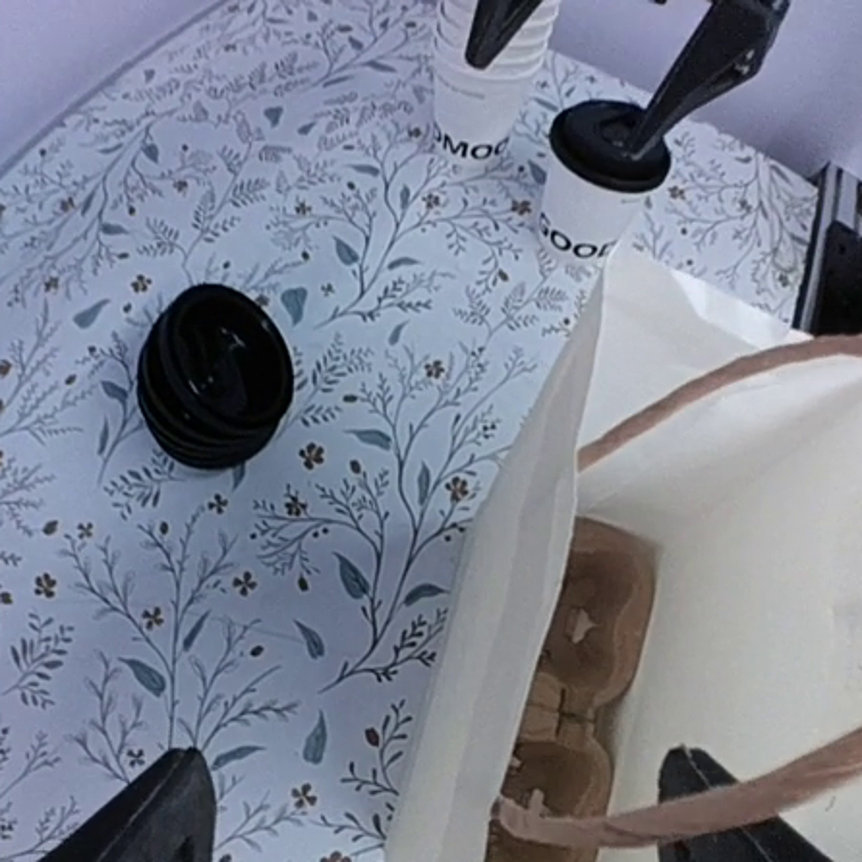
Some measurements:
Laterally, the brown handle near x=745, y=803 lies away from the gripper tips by 4.0 centimeters to the right.
